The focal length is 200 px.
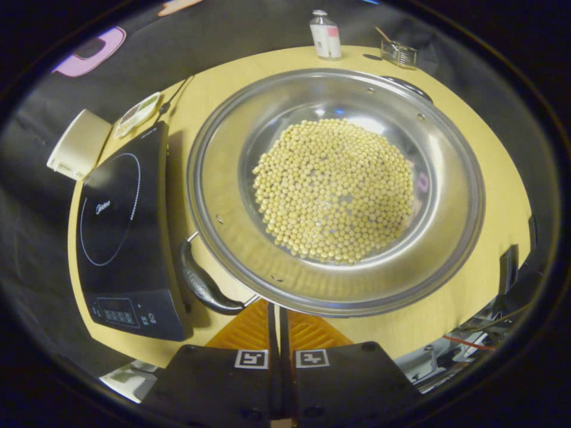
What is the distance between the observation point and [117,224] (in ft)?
0.594

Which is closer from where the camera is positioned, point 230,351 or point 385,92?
point 230,351

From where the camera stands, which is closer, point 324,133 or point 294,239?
point 294,239

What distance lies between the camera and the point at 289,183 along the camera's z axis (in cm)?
22.0

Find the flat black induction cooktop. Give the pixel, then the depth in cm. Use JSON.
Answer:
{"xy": [126, 226], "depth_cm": 17.9}

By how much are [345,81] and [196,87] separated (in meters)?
0.386

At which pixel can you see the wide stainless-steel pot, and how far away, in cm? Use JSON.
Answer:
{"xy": [334, 190], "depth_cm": 21.0}

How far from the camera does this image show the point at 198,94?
0.332m

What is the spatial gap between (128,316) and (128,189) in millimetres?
195

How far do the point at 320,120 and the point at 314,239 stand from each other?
18.3cm

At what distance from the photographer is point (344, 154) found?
218 mm

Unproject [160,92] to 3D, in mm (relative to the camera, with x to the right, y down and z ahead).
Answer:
(-385, -449, 385)

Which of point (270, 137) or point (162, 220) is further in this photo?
point (270, 137)

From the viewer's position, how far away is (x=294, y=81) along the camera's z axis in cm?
19.7

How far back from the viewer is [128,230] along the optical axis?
17.7cm

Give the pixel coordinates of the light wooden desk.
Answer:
(486, 178)

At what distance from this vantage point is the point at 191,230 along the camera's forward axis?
22.5 centimetres

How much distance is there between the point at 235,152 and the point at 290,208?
101mm

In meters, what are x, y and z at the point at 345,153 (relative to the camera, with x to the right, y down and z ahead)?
(0.076, -0.086, 0.219)

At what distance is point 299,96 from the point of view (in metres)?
0.218
